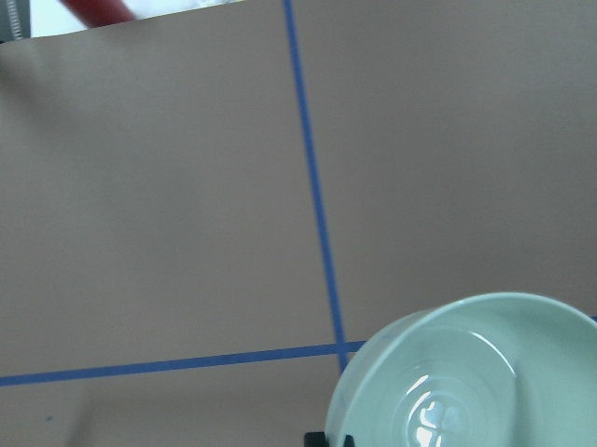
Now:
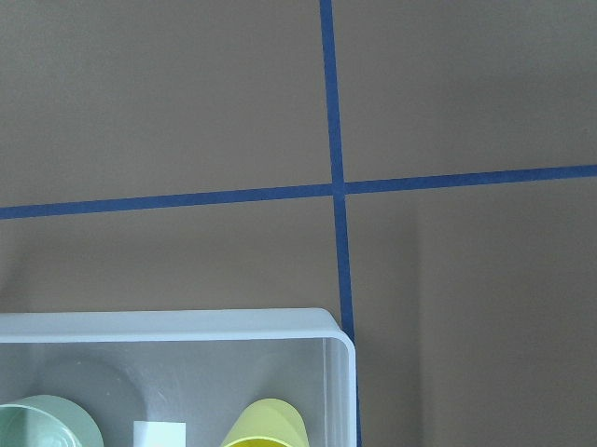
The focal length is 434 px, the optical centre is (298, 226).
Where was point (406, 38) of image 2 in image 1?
[388, 224]
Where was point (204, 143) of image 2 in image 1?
[232, 313]
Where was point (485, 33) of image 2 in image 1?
[452, 216]
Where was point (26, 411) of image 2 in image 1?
out of view
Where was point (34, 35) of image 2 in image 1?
[102, 234]
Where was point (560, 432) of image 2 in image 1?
out of view
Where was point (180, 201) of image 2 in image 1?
[213, 361]
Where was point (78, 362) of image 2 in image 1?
out of view
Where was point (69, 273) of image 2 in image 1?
[124, 424]
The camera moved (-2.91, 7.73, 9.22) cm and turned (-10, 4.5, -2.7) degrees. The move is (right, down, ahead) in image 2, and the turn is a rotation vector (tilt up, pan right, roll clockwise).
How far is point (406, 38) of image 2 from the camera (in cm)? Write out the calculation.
In image 1: (388, 224)
Lens distortion: small
With the camera's turn undone = (388, 224) rotated by (10, -4.5, 2.7) degrees = (356, 151)
Parallax in y = 151 - 38 = 113 px
Pixels from centre = 151 - 226 = -75 px
Depth = (focal length * move down - pixels from centre * move ahead) / parallax = (434 * 7.73 - (-75) * 9.22) / 113 = (3354.82 - (-691.5)) / 113 = 4046.32 / 113 = 35.8 cm
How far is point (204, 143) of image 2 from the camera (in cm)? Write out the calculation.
In image 1: (232, 313)
Lens distortion: small
With the camera's turn undone = (232, 313) rotated by (10, -4.5, 2.7) degrees = (196, 233)
Parallax in y = 233 - 143 = 90 px
Pixels from centre = 233 - 226 = 7 px
Depth = (focal length * move down - pixels from centre * move ahead) / parallax = (434 * 7.73 - 7 * 9.22) / 90 = (3354.82 - 64.54) / 90 = 3290.28 / 90 = 36.6 cm
